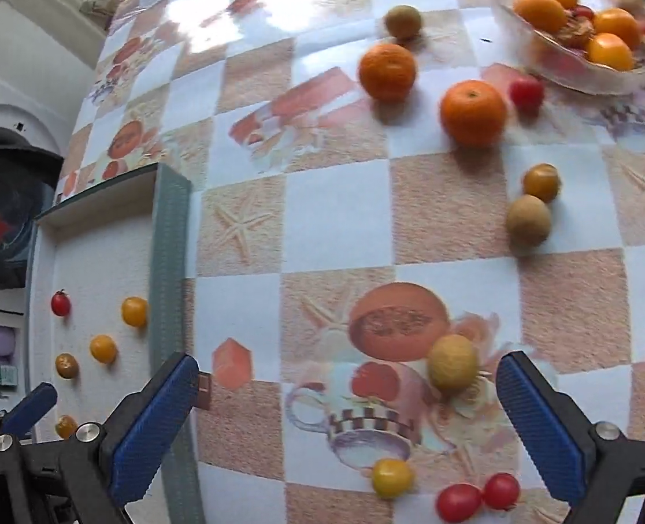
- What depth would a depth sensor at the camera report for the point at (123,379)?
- It's about 9.2 in away.
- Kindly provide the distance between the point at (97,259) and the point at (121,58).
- They're about 10.9 in apart.
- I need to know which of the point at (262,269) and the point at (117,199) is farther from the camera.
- the point at (117,199)
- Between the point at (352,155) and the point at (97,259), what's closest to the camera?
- The point at (352,155).
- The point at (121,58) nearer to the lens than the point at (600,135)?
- no
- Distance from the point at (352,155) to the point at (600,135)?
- Estimated: 6.2 in.
